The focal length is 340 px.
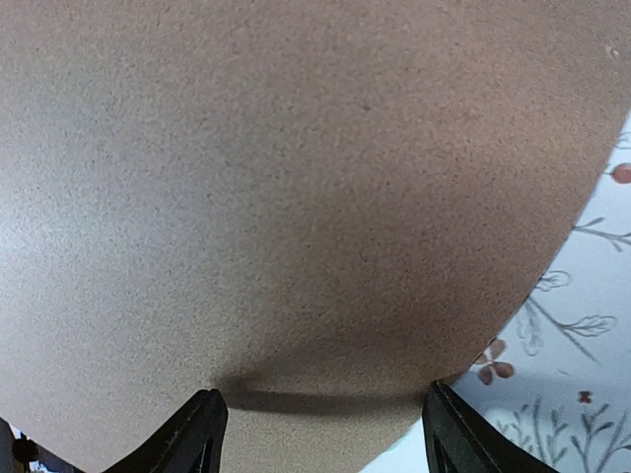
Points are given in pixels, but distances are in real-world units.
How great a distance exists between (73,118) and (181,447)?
0.089 m

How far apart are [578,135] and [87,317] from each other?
0.154 meters

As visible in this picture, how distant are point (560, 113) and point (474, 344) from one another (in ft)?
0.221

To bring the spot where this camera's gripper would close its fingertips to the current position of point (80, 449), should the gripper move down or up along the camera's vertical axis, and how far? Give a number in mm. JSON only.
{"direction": "down", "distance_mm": 63}

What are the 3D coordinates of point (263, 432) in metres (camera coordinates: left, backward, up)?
(0.019, -0.103, -0.069)

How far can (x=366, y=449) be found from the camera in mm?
105

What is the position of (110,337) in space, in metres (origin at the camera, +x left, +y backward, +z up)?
(0.068, -0.092, -0.034)

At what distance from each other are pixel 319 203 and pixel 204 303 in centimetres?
4.1

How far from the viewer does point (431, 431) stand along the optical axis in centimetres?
8.5

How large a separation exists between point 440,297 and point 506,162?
38 millimetres

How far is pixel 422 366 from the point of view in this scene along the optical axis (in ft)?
0.295

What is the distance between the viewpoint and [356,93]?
0.223 ft

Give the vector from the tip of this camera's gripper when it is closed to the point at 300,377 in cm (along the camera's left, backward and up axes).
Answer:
(0.6, 0.0, 1.0)

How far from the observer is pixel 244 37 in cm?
6.5

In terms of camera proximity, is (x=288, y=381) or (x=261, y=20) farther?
(x=288, y=381)

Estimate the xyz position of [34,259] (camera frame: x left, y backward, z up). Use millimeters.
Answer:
(95, -85, -8)

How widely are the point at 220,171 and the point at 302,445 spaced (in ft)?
0.317

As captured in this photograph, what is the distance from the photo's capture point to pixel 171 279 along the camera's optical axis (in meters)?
0.084

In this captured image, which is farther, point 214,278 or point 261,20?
point 214,278

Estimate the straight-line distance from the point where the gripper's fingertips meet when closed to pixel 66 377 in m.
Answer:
0.104

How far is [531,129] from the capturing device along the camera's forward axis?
67 millimetres

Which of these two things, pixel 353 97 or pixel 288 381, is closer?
pixel 353 97

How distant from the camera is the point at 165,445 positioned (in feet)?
0.200

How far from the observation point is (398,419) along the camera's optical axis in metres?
0.098

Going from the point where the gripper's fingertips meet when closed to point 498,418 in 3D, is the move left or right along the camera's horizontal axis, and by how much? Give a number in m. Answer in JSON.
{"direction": "right", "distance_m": 0.052}
